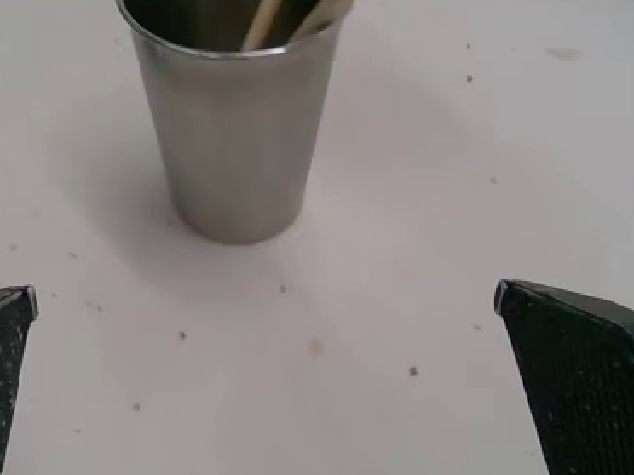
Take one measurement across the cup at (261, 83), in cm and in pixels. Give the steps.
True size: about 5.4 cm
Endpoints: (143, 71), (326, 90)
Size in the image = sqrt((326 - 143)^2 + (90 - 71)^2) = 184 px
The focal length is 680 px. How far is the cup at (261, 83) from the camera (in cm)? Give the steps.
Depth = focal length * true size / size in the image = 680 * 5.4 / 184 = 20.0 cm
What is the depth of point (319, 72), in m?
0.193
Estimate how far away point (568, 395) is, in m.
0.083
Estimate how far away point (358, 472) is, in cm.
18.6
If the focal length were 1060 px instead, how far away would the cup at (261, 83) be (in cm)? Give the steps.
Depth = focal length * true size / size in the image = 1060 * 5.4 / 184 = 31.1 cm
